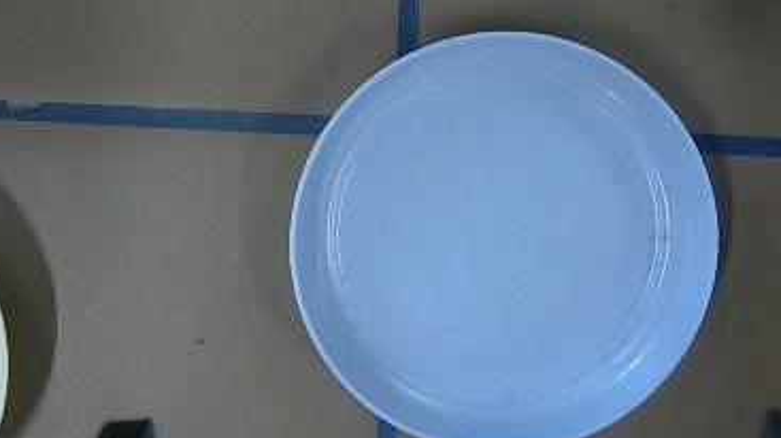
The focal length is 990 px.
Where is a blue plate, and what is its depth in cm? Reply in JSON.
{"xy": [505, 232], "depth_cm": 48.4}
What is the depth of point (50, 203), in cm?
48.2
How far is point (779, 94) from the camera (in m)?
0.49
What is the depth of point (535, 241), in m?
0.48
